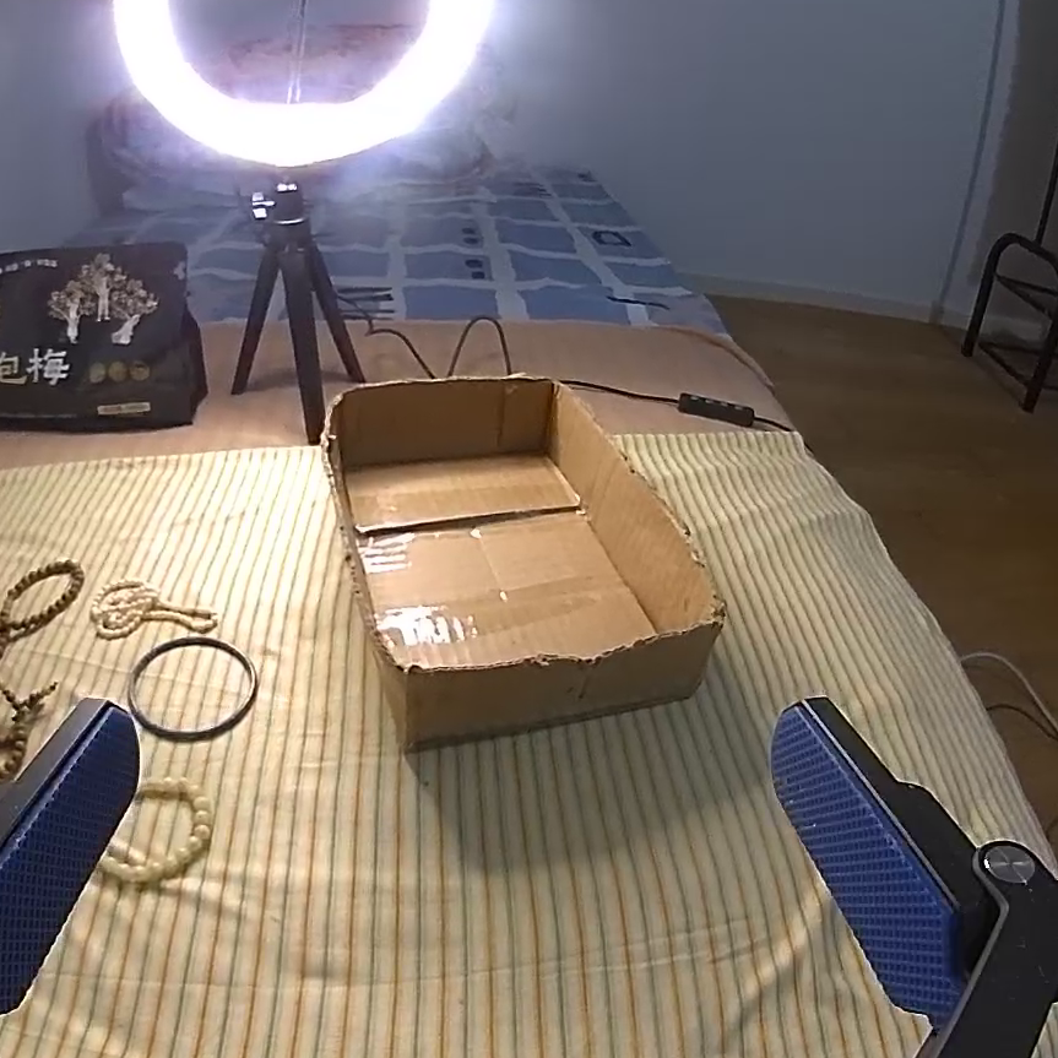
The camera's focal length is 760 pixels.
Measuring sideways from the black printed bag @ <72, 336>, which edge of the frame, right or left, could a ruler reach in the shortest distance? left
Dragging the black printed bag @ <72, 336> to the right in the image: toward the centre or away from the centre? toward the centre
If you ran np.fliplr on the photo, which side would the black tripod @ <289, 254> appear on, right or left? right
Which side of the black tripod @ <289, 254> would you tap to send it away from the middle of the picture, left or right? right
